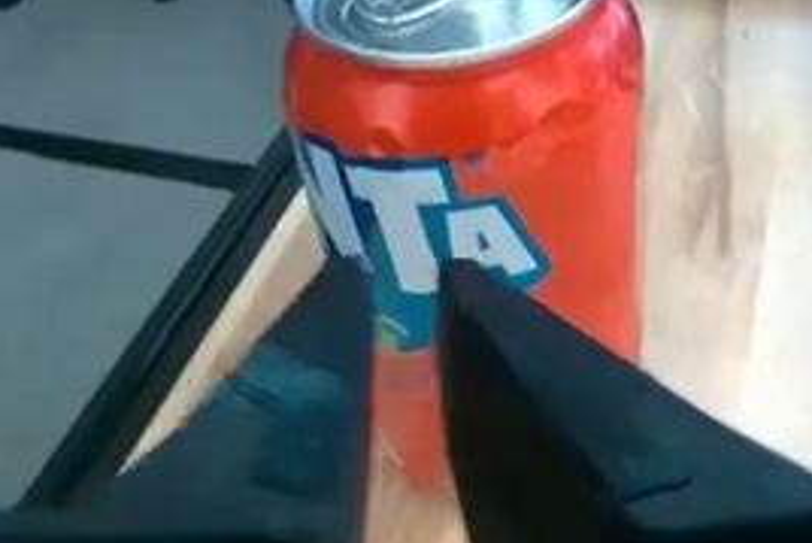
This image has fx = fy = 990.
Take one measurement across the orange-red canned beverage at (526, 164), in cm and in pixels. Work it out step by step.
Physical size: about 5.8 cm
Edge pixels: (321, 224), (641, 131)
Size in pixels = sqrt((641 - 321)^2 + (224 - 131)^2) = 333 px
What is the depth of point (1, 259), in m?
1.627
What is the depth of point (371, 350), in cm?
8.3
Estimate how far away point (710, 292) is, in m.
0.258
